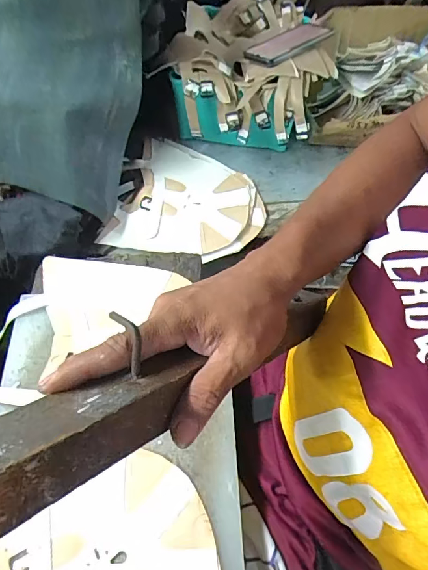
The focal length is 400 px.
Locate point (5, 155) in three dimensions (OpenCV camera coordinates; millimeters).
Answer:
(-310, -193, 612)

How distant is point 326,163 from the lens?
2.737ft

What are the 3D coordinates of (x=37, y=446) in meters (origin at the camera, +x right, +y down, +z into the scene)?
(-0.083, 0.076, 0.187)

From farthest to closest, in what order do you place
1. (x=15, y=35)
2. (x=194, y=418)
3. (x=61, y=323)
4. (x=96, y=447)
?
(x=15, y=35), (x=61, y=323), (x=194, y=418), (x=96, y=447)

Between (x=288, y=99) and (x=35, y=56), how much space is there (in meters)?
0.414

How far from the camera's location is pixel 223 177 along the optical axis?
30.47 inches

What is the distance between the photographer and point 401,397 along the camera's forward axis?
29.8cm

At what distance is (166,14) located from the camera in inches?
30.15

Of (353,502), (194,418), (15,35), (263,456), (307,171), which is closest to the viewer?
(194,418)

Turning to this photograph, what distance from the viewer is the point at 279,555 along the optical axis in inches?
16.08

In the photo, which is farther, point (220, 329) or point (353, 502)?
point (353, 502)

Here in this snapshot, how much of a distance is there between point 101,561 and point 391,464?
28.9 centimetres

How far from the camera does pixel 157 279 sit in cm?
55.8

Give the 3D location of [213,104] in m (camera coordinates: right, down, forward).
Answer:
(-0.002, -0.320, 0.733)

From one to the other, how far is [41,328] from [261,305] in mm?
356

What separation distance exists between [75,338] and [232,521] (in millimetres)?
282

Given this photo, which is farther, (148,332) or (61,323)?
(61,323)

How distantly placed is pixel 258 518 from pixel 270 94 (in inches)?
25.75

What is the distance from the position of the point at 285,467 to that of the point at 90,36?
675 millimetres

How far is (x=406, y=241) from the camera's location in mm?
308

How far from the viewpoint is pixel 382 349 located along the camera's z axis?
32.7 centimetres

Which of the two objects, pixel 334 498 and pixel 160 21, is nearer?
pixel 334 498

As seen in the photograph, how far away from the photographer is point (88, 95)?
658mm
